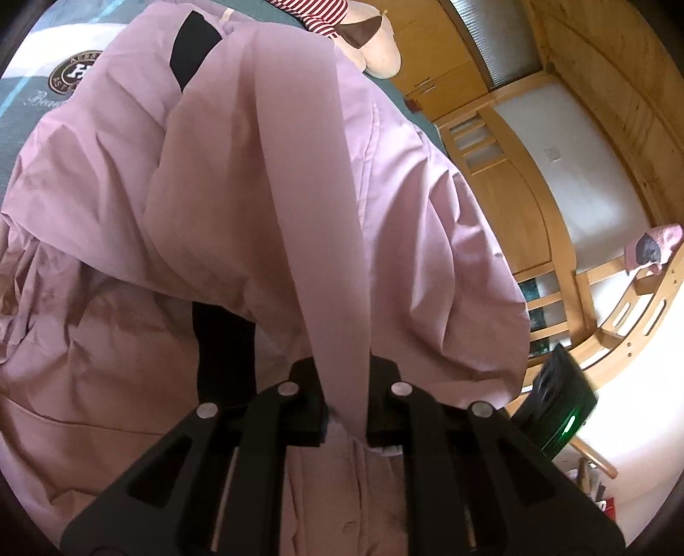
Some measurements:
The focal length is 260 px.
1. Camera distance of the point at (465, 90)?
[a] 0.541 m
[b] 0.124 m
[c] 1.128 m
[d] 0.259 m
[c]
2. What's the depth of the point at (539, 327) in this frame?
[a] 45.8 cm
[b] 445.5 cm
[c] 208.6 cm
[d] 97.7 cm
[d]
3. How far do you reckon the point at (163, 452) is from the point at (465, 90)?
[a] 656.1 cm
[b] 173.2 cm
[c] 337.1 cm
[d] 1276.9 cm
[b]
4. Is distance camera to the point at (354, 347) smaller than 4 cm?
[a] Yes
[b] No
[b]
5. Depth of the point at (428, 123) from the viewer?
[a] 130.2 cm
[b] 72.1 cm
[a]
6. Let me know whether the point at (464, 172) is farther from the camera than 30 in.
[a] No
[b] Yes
[b]
